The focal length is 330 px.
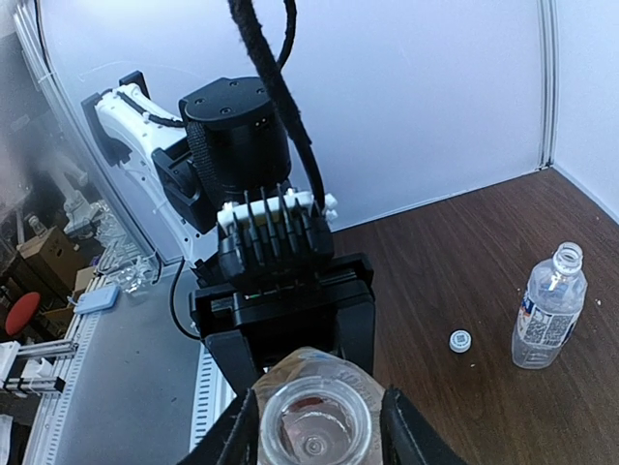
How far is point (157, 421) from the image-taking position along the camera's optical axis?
0.429 meters

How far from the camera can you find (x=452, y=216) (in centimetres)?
61.6

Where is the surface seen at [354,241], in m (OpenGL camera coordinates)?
(0.079, -0.022, -0.642)

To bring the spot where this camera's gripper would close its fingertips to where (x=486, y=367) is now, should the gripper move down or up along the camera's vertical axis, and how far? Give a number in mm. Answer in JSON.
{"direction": "down", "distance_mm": 129}

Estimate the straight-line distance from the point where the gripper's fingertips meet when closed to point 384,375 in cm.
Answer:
36.4

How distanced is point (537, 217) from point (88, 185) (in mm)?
1395

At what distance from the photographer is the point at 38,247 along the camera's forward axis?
6.565ft

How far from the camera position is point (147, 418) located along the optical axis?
1.435 ft

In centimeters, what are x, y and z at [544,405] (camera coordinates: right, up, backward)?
(28.8, -21.9, -30.0)

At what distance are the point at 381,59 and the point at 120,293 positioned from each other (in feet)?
2.614

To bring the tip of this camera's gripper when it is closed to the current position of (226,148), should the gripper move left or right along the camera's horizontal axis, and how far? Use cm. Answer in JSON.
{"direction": "left", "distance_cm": 4.9}

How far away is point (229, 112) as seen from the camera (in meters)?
0.161

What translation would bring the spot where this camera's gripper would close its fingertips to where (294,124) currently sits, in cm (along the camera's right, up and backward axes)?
(-0.8, 8.7, -0.4)

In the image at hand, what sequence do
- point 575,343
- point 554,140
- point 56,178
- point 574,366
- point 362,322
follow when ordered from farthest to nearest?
point 56,178 > point 554,140 > point 575,343 > point 574,366 > point 362,322

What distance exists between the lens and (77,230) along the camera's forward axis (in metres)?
1.083

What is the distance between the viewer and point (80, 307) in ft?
2.296

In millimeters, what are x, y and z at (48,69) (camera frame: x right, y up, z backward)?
(-523, 317, -445)

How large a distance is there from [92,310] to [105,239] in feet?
0.998

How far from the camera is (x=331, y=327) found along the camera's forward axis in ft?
0.538

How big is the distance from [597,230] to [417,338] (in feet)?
1.376

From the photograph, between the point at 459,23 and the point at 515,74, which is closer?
the point at 459,23

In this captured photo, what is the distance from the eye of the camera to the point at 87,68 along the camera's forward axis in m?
0.464

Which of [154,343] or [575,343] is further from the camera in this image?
[154,343]

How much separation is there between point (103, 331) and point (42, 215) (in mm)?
2661

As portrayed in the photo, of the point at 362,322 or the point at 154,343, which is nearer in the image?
the point at 362,322

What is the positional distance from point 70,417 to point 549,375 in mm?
831

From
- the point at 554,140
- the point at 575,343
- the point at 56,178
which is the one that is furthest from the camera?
the point at 56,178
